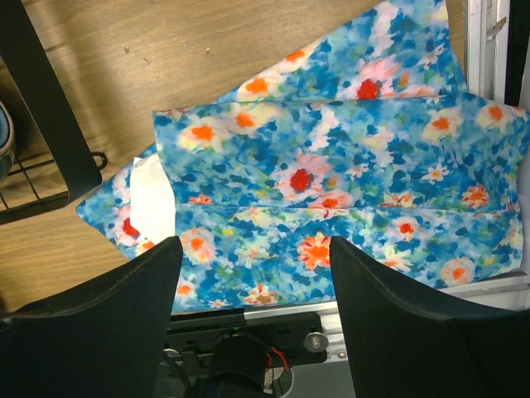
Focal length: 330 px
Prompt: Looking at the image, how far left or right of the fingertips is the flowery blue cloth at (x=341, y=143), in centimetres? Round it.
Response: right by 7 centimetres

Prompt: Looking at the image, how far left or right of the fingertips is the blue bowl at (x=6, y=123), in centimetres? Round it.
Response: left by 20 centimetres

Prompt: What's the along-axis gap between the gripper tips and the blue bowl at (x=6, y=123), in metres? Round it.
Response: 0.13 metres

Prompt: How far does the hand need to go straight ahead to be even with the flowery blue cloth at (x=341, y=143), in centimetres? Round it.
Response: 14 centimetres

